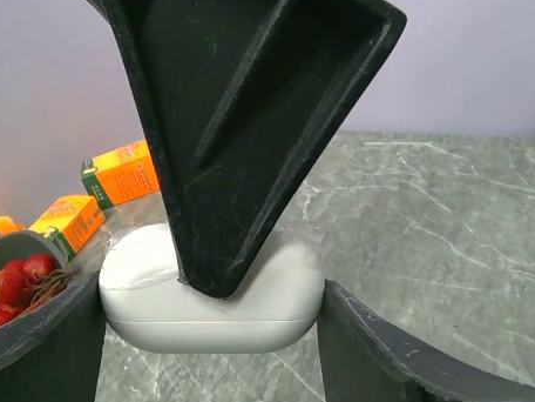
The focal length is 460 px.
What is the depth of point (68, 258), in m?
0.668
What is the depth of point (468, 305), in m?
0.420
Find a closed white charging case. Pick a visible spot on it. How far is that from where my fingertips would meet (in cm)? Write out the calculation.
Where the fingertips would meet: at (217, 289), depth ≈ 14.9 cm
Closed white charging case: at (140, 293), depth ≈ 12.8 cm
Forward = object depth - fingertip depth = 12.8 - 14.9 = -2.1 cm
Right of the fingertips ≈ -2.1 cm
Down from the fingertips ≈ -0.1 cm
Total distance = √(forward² + right² + down²) = √((-2.1)² + (-2.1)² + (-0.1)²) = 3.0 cm
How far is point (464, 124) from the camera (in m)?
0.700
